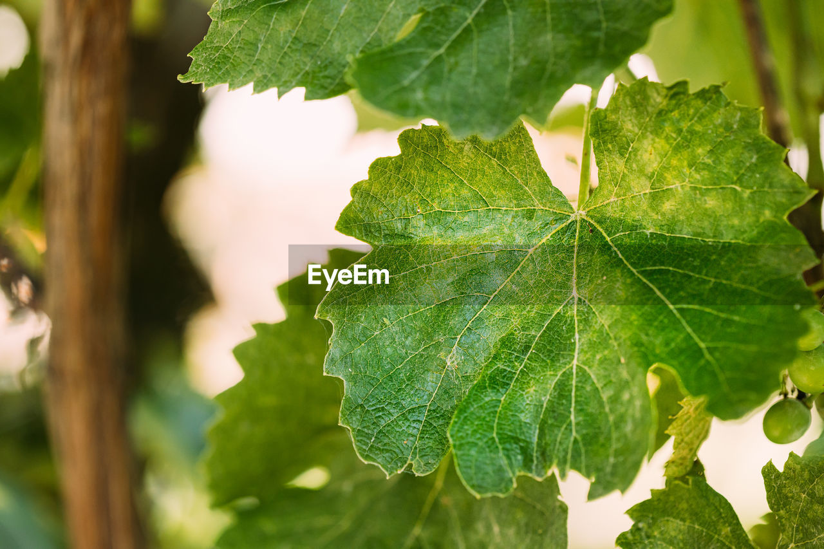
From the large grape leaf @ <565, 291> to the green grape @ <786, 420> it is 75 mm.
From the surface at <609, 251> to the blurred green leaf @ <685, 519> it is 77 mm.
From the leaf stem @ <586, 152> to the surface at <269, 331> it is 125 mm.
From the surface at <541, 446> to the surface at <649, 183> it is 68 mm.
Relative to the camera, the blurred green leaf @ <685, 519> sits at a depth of 228 mm.
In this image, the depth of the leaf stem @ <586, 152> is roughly 220 mm.
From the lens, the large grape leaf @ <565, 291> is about 210 mm away.
